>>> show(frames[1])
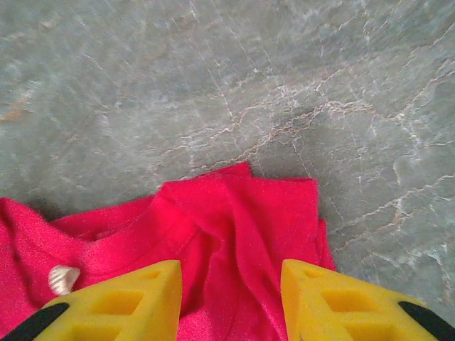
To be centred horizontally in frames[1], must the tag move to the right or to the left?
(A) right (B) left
A
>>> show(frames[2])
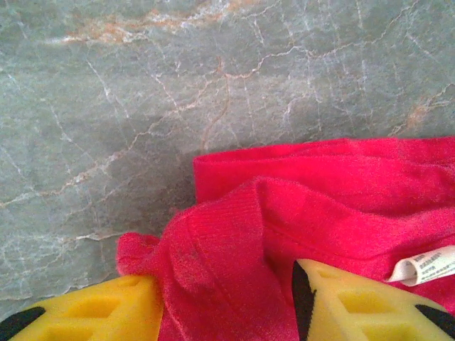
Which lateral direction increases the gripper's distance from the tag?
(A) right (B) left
B
